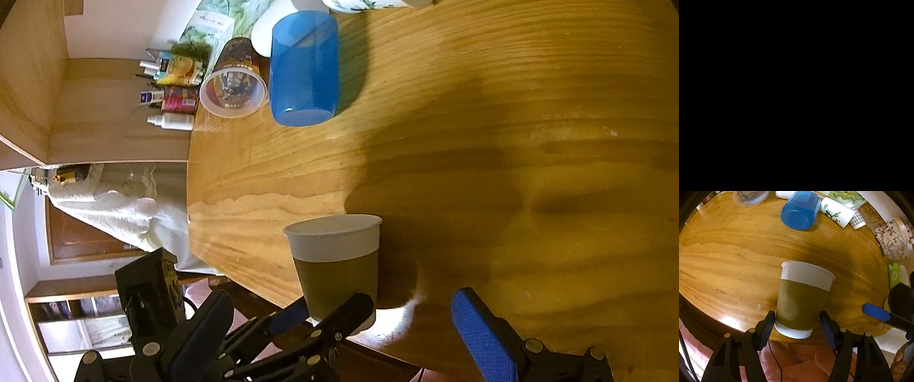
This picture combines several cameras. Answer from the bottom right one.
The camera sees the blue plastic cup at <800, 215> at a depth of 114 mm.
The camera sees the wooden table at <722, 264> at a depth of 119 mm.
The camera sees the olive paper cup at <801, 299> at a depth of 87 mm.
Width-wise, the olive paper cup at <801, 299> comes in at 52 mm.
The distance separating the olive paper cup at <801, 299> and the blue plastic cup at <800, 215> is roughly 137 mm.
